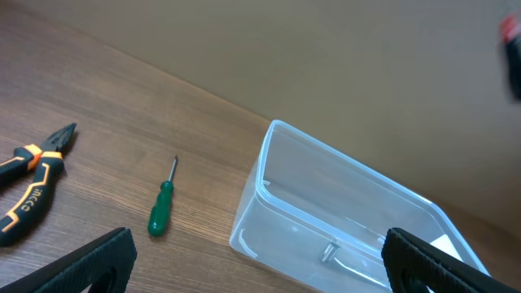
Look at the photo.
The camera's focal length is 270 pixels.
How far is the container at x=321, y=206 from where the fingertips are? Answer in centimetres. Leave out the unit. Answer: 36.4
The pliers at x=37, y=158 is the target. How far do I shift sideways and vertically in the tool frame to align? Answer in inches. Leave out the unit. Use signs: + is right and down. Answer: -8.7, 2.0
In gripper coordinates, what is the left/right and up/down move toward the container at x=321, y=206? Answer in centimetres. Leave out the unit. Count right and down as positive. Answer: 9.9, 20.9
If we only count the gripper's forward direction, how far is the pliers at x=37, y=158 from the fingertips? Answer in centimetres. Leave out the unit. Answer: 15.4
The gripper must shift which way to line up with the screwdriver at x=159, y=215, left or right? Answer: left
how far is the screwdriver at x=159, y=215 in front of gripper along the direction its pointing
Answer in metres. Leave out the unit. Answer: 0.141
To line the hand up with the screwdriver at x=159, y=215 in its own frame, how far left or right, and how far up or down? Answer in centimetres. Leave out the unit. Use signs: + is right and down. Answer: -10.4, 10.9
